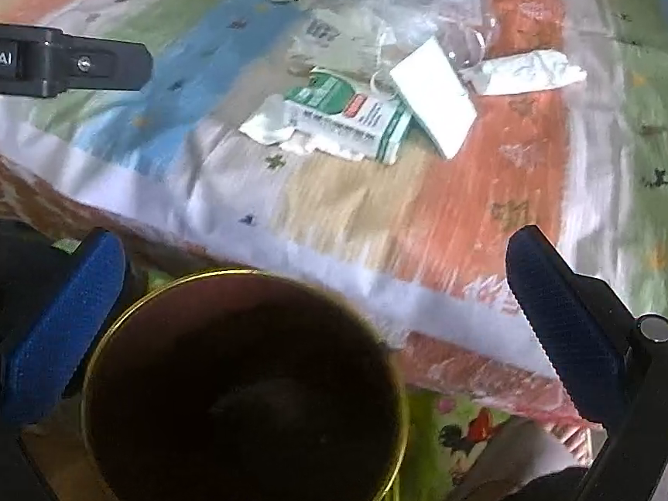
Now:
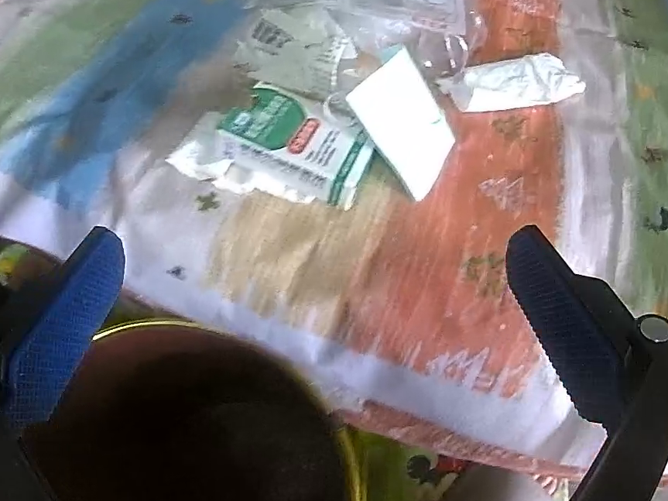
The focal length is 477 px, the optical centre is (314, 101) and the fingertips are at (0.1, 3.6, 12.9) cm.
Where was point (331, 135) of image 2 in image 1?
[377, 105]
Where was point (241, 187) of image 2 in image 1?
[303, 149]
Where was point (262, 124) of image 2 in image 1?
[320, 96]
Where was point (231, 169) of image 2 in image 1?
[294, 134]
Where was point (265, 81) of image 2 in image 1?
[320, 66]
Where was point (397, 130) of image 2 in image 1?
[431, 100]
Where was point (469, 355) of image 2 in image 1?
[498, 280]
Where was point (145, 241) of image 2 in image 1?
[220, 196]
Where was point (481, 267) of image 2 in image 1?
[503, 210]
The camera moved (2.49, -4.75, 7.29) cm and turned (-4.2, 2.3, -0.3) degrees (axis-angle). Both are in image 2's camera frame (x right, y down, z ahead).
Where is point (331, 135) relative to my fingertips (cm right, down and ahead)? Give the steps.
Same point in image 1: (377, 105)
Lens distortion: small
Corrected for the turn = (377, 105) rotated by (4.2, -2.3, 0.3) degrees = (358, 70)
Parallax in y = 70 − 135 = -65 px
Pixels from centre = 70 − 101 = -31 px
Depth = (focal length × move down − pixels from centre × move ahead) ÷ parallax = (477 × (-4.75) − (-31) × 7.29) ÷ (-65) = (-2265.75 − (-225.99)) ÷ (-65) = -2039.76 ÷ (-65) = 31.4 cm
Right of the camera = (x − centre x) × depth ÷ focal length = (331 − 314) × 31.4 ÷ 477 = 1.1 cm
Down from the camera = (y − centre y) × depth ÷ focal length = (135 − 101) × 31.4 ÷ 477 = 2.2 cm
From the fingertips = (right, down, depth) − fingertips = (1.1, 2.2, 31.4) − (0.1, 3.6, 12.9) = (1.0, -1.4, 18.5) cm
Is that point where the fingertips would close? no
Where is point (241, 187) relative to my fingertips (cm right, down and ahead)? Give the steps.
Same point in image 1: (303, 149)
Lens distortion: small
Corrected for the turn = (303, 149) rotated by (4.2, -2.3, 0.3) degrees = (284, 114)
Parallax in y = 114 − 187 = -73 px
Pixels from centre = 114 − 101 = 13 px
Depth = (focal length × move down − pixels from centre × move ahead) ÷ parallax = (477 × (-4.75) − 13 × 7.29) ÷ (-73) = (-2265.75 − 94.77) ÷ (-73) = -2360.52 ÷ (-73) = 32.3 cm
Right of the camera ≈ -5.0 cm
Down from the camera ≈ 6.0 cm
From the fingertips = (right, down, depth) − fingertips = (-5.0, 6.0, 32.3) − (0.1, 3.6, 12.9) = (-5.1, 2.4, 19.4) cm
Is that point where the fingertips would close? no
